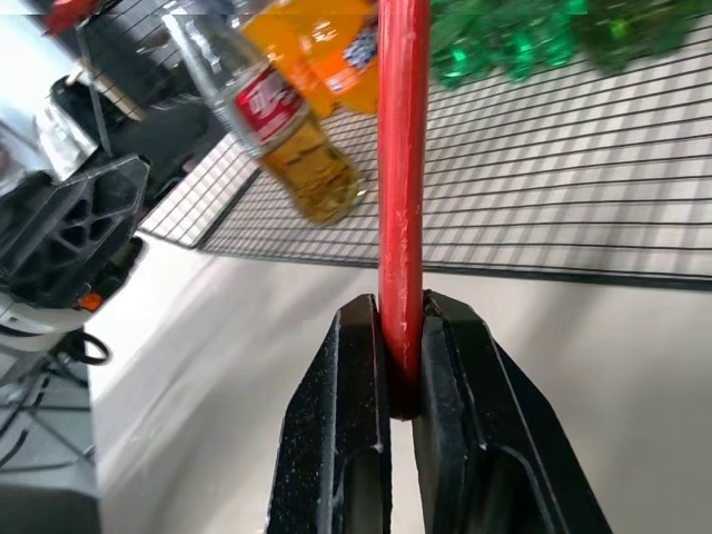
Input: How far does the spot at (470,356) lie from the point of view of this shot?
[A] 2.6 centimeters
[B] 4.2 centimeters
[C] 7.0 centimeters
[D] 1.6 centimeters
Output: [C]
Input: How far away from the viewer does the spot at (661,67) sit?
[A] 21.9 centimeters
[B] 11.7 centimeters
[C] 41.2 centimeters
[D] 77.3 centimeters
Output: [A]
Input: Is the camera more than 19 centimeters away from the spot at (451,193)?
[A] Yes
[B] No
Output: [A]
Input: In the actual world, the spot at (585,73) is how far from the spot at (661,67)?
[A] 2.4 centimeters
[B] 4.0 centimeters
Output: [B]
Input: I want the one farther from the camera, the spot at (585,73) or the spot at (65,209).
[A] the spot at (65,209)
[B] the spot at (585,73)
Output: [B]
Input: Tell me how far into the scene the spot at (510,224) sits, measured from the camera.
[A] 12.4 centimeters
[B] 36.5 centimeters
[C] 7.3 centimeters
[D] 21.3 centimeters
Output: [D]
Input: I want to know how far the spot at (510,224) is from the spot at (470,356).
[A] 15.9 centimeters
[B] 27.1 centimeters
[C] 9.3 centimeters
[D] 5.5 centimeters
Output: [A]
